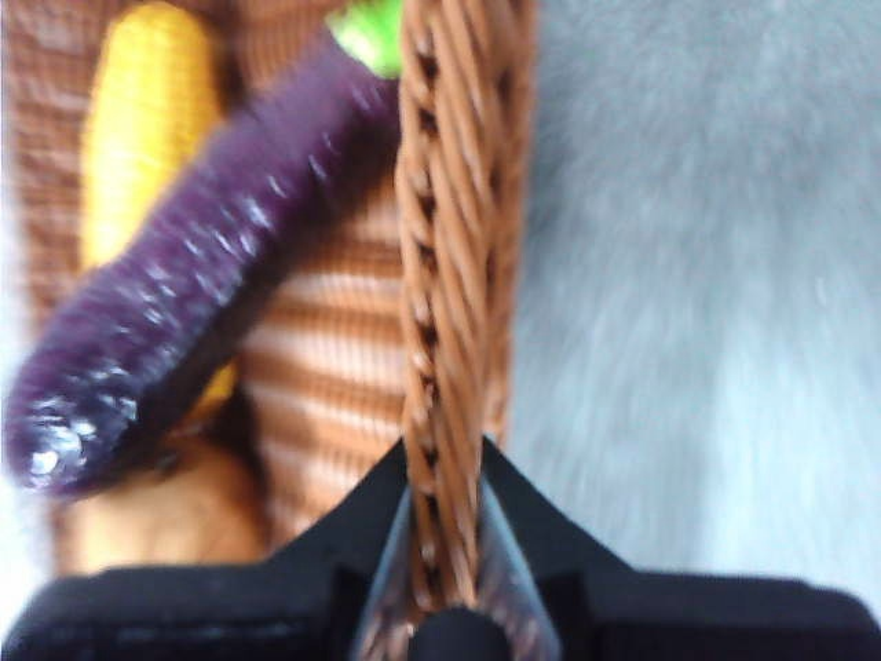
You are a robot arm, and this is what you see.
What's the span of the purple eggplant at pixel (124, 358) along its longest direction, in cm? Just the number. 13.2
